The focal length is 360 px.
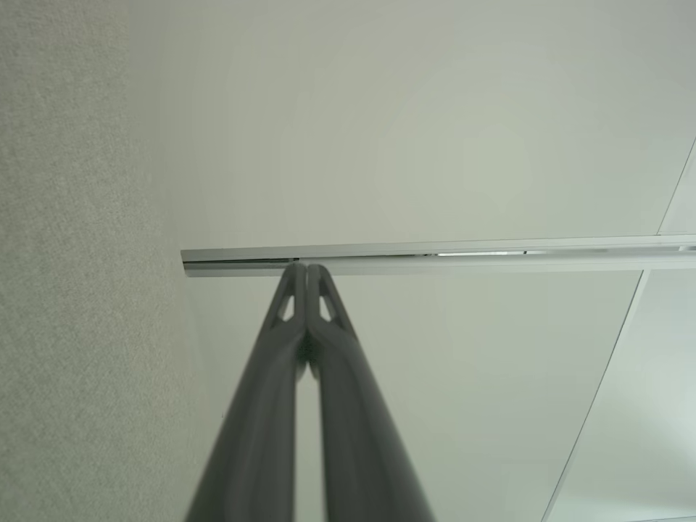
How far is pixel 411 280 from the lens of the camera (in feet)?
2.703

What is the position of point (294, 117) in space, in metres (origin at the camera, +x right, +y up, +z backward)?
(-0.095, 0.259, -0.630)

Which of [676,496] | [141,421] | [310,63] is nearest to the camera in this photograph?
[141,421]

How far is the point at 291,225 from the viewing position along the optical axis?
725mm

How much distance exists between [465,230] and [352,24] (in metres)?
0.450

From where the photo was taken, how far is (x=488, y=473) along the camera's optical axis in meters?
1.045

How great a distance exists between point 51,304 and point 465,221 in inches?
28.21

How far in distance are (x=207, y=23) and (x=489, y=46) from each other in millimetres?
476

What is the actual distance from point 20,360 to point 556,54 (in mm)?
818

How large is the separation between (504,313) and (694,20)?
0.629m

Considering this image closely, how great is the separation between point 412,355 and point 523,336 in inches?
10.82

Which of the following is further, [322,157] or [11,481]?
[322,157]

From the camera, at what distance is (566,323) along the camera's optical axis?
0.898 m

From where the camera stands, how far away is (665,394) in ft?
3.133

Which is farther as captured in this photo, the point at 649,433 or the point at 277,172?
the point at 649,433

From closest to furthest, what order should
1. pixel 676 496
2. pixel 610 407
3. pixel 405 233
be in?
pixel 405 233
pixel 610 407
pixel 676 496

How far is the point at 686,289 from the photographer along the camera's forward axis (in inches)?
32.07

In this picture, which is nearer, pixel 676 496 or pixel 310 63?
pixel 310 63

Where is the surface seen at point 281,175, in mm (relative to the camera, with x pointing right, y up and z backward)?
(-126, 165, -676)

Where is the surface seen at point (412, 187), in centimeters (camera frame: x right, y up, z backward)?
(12.8, 14.6, -71.7)

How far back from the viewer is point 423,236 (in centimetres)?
77.1

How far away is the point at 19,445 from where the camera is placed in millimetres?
163

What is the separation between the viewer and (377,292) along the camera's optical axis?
0.828 m
